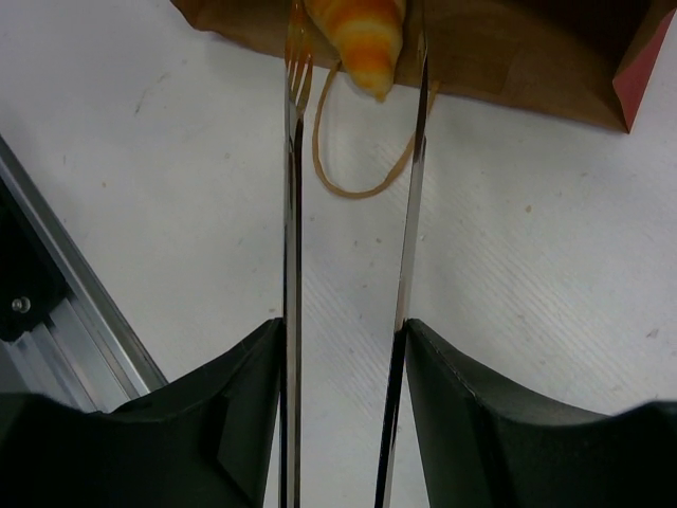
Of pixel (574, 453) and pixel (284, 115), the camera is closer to pixel (574, 453).
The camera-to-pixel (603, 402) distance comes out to 24.0 centimetres.
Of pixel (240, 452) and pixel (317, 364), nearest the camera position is pixel (240, 452).
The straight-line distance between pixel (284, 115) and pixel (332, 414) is 21.5 centimetres.
